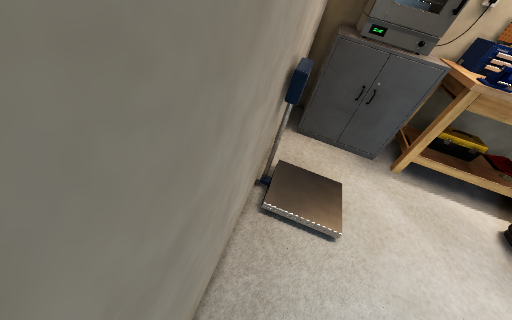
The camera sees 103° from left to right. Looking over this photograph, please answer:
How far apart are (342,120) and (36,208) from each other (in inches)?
78.44

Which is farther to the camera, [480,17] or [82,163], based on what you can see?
[480,17]

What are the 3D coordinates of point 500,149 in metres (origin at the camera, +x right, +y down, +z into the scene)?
(2.495, -0.107, 2.071)

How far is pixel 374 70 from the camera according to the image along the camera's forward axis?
60.11 inches

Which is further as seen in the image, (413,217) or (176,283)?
(413,217)

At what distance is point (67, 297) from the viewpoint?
12.7 centimetres

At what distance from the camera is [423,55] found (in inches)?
60.31

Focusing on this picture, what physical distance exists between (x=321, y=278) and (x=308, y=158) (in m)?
0.975

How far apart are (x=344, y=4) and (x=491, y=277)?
2.296 m

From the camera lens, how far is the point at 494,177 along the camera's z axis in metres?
1.761

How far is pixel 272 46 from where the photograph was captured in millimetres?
409

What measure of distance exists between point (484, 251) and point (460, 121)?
1253 millimetres

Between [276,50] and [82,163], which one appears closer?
[82,163]

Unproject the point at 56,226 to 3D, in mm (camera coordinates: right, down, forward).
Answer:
(-100, 33, 102)

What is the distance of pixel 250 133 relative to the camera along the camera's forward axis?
541mm

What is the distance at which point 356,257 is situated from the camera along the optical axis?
122.3 centimetres

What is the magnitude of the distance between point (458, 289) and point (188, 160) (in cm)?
179.6

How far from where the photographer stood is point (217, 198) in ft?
1.468

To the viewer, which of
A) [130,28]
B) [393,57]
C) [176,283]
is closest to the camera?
[130,28]

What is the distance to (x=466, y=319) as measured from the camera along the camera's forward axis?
109.8 cm

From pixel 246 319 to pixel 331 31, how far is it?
2.296 meters

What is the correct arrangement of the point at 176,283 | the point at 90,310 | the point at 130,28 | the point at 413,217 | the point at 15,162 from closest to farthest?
the point at 15,162 → the point at 130,28 → the point at 90,310 → the point at 176,283 → the point at 413,217

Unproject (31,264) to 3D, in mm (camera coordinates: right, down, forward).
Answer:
(-107, 50, 97)
